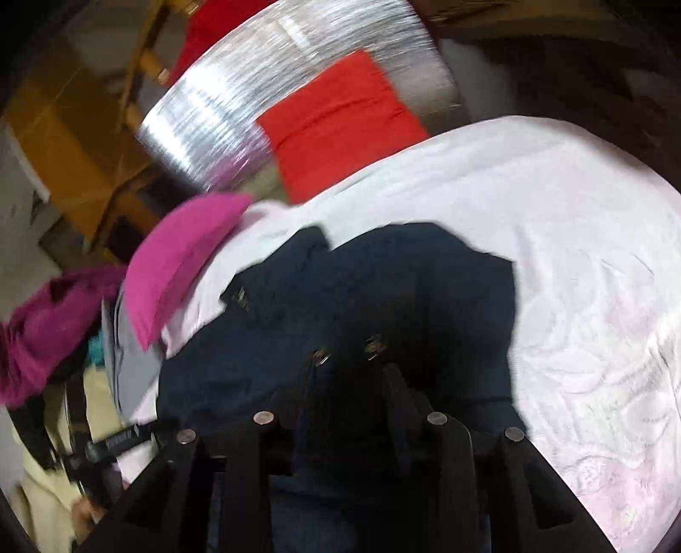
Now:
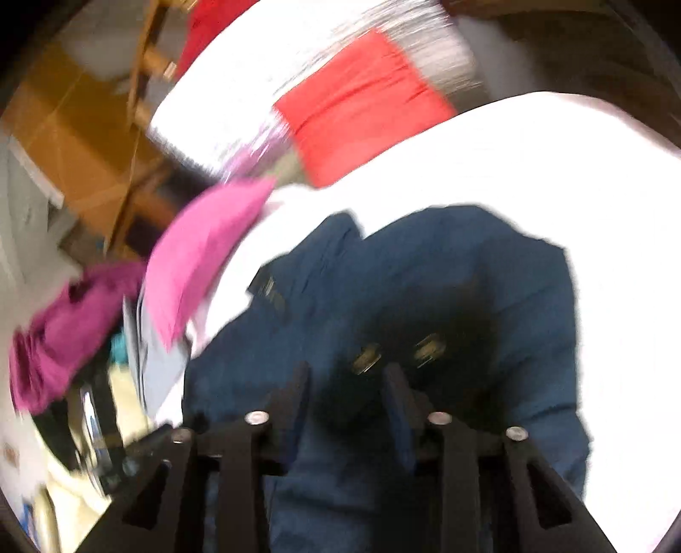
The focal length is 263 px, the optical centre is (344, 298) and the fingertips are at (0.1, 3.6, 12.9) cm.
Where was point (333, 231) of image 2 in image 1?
[303, 243]
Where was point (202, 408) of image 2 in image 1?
[176, 408]
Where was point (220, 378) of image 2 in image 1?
[193, 380]
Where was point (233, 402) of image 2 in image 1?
[206, 403]
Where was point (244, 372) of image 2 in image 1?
[217, 374]
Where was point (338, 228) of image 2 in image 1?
[307, 240]
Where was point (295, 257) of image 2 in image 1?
[266, 266]
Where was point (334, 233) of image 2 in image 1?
[304, 245]
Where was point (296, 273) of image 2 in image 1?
[267, 281]
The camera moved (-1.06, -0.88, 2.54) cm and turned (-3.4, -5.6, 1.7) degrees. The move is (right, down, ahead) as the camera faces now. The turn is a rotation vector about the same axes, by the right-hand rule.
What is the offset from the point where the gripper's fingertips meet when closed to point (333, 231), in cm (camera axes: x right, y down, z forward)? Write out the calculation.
Same point in image 1: (303, 243)
Lens distortion: small
With the camera's turn undone = (303, 243) rotated by (3.4, 5.6, -1.7) degrees = (327, 228)
Parallax in x = 327 − 333 = -6 px, too small to triangulate
Estimated depth ≈ 28.9 cm
Right of the camera ≈ -1.3 cm
Down from the camera ≈ -7.6 cm
Offset = (right, down, depth) − fingertips = (-1.3, -7.6, 28.9) − (0.1, 3.6, 12.9) = (-1.4, -11.2, 16.0) cm
If I closed now, would that point be between the fingertips? no
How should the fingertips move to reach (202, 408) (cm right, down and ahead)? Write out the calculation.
Same point in image 1: (176, 408)
Lens distortion: too large to triangulate
Estimated depth ≈ 27.0 cm
Right of the camera ≈ -17.7 cm
Down from the camera ≈ 13.5 cm
Offset = (right, down, depth) − fingertips = (-17.7, 13.5, 27.0) − (0.1, 3.6, 12.9) = (-17.8, 9.9, 14.1) cm
If I closed now, would that point be between the fingertips? no
